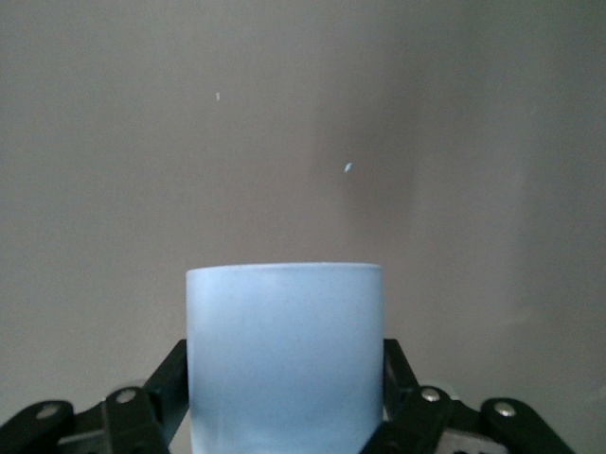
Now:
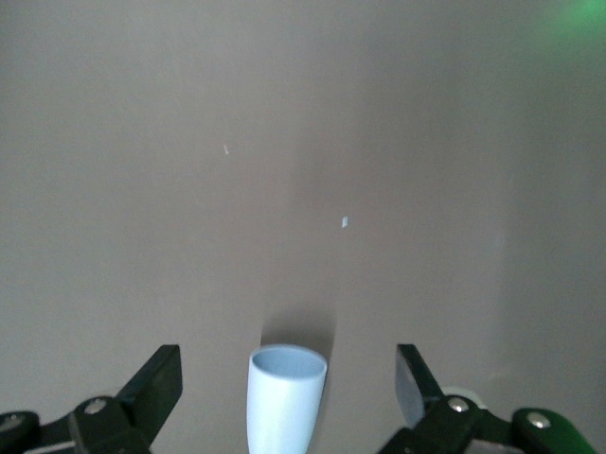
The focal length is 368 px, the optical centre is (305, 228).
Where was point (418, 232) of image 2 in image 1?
[429, 175]
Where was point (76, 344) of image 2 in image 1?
[84, 302]
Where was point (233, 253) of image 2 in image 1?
[231, 205]
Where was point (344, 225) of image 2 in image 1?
[347, 171]
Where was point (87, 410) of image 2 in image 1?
on the gripper
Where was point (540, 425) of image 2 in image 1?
on the gripper
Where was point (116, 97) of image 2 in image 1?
[97, 46]
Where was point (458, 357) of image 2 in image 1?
[473, 306]
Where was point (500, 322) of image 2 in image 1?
[519, 267]
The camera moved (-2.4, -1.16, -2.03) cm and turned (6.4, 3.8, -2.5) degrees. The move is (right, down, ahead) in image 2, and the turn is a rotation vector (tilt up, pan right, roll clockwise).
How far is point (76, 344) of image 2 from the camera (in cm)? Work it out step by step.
Match in image 1: (84, 302)
Lens distortion: small
Without the rotation = (84, 302) rotated by (-6.4, -3.8, 2.5) degrees = (38, 339)
Shift in x = 38 − 76 = -38 px
Pixels from centre = 38 − 305 = -267 px
Depth = (focal length × move right − pixels from centre × move ahead) ÷ shift = (368 × (-2.4) − (-267) × (-2.03)) ÷ (-38) = (-883.2 − 542.01) ÷ (-38) = -1425.21 ÷ (-38) = 37.5 cm
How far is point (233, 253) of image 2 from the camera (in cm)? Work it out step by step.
Match in image 1: (231, 205)
Lens distortion: small
Without the rotation = (231, 205) rotated by (-6.4, -3.8, 2.5) degrees = (206, 242)
Shift in x = 206 − 233 = -27 px
Pixels from centre = 206 − 305 = -99 px
Depth = (focal length × move right − pixels from centre × move ahead) ÷ shift = (368 × (-2.4) − (-99) × (-2.03)) ÷ (-27) = (-883.2 − 200.97) ÷ (-27) = -1084.17 ÷ (-27) = 40.2 cm
